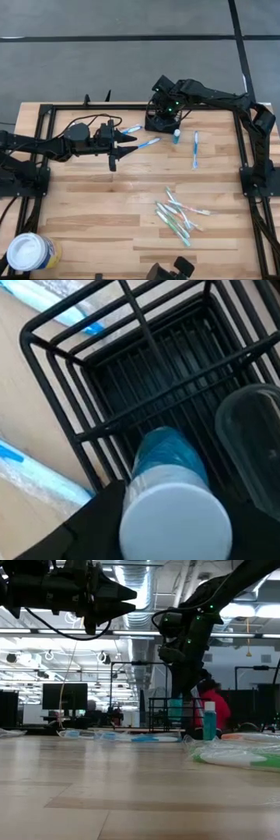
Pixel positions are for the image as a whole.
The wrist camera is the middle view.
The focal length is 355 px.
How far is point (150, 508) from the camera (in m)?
0.070
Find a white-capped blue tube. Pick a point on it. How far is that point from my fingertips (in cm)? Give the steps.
Where the fingertips would meet: at (163, 494), depth ≈ 10.9 cm
White-capped blue tube: at (174, 523), depth ≈ 7.0 cm
Forward = object depth - fingertip depth = 7.0 - 10.9 = -3.9 cm
Right of the fingertips ≈ -0.1 cm
Down from the fingertips ≈ -0.1 cm
Straight-line distance = √(forward² + right² + down²) = √((-3.9)² + (-0.1)² + (-0.1)²) = 3.9 cm
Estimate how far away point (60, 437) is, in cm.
21.4
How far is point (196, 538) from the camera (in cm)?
7.0
